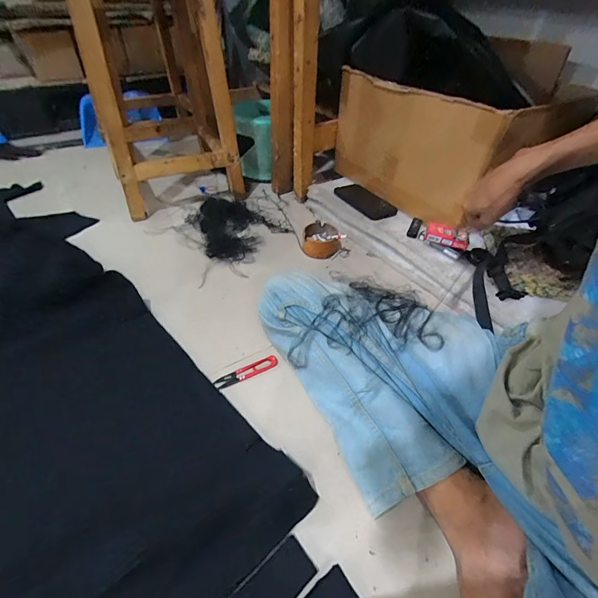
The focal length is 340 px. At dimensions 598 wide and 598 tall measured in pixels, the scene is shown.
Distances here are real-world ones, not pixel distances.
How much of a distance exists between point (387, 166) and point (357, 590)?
0.79 meters

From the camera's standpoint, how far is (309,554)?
380mm

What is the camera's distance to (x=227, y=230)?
824mm

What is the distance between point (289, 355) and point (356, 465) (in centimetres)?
17.7

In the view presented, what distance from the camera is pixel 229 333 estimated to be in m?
0.61

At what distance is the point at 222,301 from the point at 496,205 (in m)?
0.50

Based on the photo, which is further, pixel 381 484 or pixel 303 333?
pixel 303 333

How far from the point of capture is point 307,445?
0.47m

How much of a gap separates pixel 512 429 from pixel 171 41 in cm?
147.6

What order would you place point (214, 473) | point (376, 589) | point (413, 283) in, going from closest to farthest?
point (376, 589) < point (214, 473) < point (413, 283)

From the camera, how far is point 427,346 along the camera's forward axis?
1.489 feet

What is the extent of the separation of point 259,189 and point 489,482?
0.90 metres

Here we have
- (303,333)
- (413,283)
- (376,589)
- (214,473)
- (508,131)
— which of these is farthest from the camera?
(413,283)

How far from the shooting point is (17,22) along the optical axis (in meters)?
1.14

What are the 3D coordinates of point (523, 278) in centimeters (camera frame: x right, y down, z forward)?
(40.5, -3.8, 60.7)

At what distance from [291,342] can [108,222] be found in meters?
0.66

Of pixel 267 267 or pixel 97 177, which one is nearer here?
pixel 267 267

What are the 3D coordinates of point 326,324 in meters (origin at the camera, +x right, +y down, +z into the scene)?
(0.041, 0.037, 0.495)

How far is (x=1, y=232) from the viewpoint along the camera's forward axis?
0.78 m

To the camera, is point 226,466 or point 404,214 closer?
point 226,466

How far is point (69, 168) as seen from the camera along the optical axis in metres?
1.13

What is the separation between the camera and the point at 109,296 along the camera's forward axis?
64.1 cm

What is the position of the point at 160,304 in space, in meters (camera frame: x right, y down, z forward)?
(-0.271, 0.010, 0.657)
